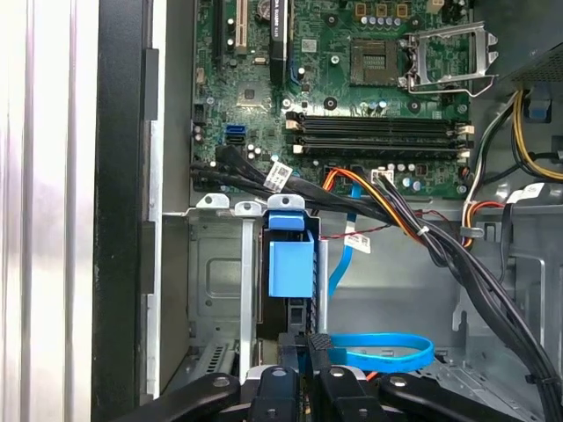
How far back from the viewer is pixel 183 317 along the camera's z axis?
292 millimetres

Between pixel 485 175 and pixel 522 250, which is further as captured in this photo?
pixel 485 175

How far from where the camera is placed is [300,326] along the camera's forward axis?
0.169 metres

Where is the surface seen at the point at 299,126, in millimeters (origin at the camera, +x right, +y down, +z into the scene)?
(16, -76, 292)

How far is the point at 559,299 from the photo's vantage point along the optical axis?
0.209 metres

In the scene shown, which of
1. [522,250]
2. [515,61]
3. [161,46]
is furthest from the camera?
[515,61]

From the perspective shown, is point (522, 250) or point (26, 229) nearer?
point (522, 250)

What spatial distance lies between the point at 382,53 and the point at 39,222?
1.138 ft

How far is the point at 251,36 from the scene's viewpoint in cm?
30.4

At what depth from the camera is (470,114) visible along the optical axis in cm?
31.7

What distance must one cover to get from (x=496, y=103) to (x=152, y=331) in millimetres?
341

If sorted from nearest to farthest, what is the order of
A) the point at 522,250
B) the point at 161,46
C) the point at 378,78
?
1. the point at 161,46
2. the point at 522,250
3. the point at 378,78

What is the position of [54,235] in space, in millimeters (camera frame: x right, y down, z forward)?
(-208, 17, 318)

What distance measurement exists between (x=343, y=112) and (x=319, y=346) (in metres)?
0.221

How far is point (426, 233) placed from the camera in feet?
0.819

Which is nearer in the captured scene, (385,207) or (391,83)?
(385,207)

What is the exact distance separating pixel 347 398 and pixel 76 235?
304 millimetres

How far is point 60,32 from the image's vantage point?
0.321 metres

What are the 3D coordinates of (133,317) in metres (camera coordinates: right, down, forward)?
(-0.062, 0.043, 0.147)

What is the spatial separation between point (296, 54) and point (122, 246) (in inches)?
9.39

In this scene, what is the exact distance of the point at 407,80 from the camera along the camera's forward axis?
306 millimetres

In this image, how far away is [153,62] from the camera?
0.152 metres

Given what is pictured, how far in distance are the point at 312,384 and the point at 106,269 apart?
0.095m
